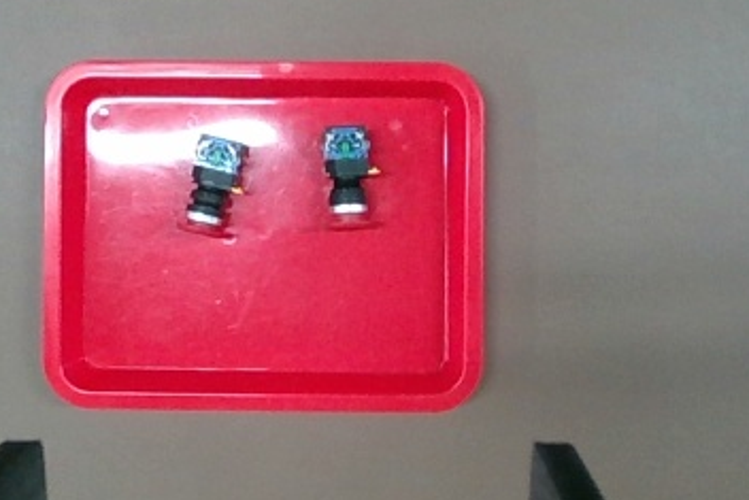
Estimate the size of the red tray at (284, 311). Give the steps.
Physical span ≈ 33.2 cm
Opposite edges: (45, 236), (481, 236)
Span in pixels = 481 − 45 = 436 px
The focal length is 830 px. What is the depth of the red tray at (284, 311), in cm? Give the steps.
Depth = focal length × physical span / span in pixels = 830 × 33.2 / 436 = 63.2 cm
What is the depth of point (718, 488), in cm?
65.5
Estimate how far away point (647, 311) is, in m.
0.656
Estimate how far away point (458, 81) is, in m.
0.626
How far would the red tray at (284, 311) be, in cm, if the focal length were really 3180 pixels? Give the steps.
Depth = focal length × physical span / span in pixels = 3180 × 33.2 / 436 = 242.1 cm
